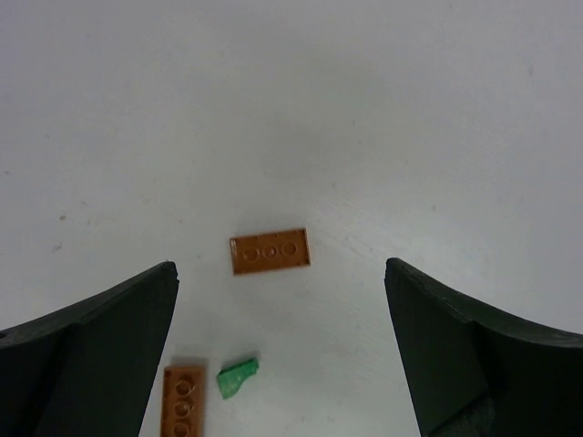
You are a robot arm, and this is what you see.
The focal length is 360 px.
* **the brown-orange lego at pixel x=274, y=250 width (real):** 1.2 in
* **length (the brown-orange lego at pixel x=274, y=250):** 2.5 in
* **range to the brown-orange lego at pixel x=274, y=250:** 11.7 in
